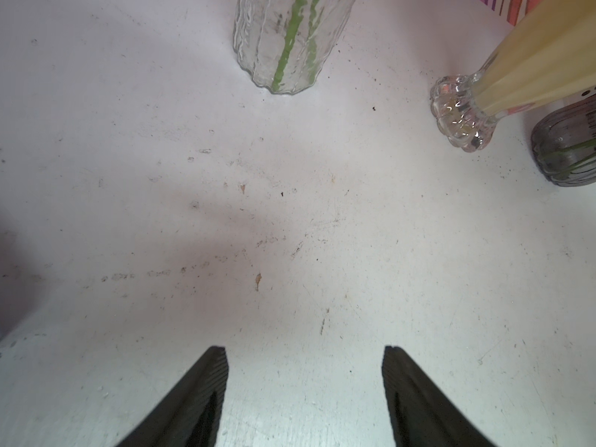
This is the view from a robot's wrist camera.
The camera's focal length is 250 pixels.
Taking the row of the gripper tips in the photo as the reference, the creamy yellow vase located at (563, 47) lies above it.
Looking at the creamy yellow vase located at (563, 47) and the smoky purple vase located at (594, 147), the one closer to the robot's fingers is the creamy yellow vase.
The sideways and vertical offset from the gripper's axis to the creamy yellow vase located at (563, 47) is 20.0 cm right and 11.3 cm up.
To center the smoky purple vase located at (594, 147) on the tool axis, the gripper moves 35.7 cm right and 2.5 cm up.
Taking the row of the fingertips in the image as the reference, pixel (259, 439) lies below it.
